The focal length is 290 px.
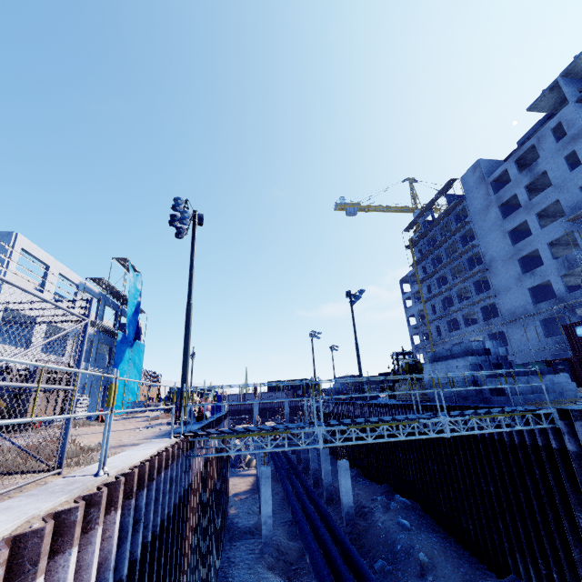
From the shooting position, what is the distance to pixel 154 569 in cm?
503

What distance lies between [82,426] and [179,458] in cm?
1251

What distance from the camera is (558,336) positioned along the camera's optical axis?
32.2m

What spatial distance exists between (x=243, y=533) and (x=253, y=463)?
2165cm

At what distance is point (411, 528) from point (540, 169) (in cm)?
3987

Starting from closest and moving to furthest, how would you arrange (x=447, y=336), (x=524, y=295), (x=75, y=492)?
1. (x=75, y=492)
2. (x=524, y=295)
3. (x=447, y=336)

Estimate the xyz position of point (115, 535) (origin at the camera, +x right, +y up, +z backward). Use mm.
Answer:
(-2167, -3007, -3584)

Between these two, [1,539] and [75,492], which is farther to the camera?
[75,492]

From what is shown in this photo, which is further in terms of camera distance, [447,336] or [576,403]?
[447,336]

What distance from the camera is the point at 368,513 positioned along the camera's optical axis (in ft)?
60.2

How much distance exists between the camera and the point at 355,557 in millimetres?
13016

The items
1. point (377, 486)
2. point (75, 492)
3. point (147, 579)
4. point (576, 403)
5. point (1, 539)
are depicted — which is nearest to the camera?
point (1, 539)

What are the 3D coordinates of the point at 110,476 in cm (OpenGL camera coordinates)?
(-252, -260, -407)

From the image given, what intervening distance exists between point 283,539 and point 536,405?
16.5 metres

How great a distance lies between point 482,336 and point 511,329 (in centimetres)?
505

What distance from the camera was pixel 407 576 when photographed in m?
13.0

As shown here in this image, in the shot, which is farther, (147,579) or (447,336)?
(447,336)

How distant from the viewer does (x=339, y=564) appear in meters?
12.6

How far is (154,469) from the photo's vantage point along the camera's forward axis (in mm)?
5098

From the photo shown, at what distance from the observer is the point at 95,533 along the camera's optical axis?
3.16 metres

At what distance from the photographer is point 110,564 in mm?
3475

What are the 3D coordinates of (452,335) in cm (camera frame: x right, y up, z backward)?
(2583, -706, -4656)

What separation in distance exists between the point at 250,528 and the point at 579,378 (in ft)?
89.4
